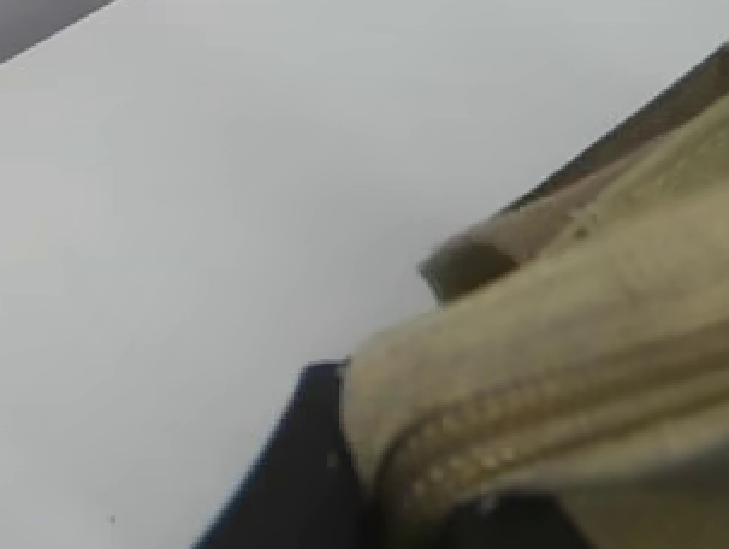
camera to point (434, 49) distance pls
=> 16.4 inches
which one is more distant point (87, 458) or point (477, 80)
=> Point (477, 80)
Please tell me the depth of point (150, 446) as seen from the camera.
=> 13.0 inches
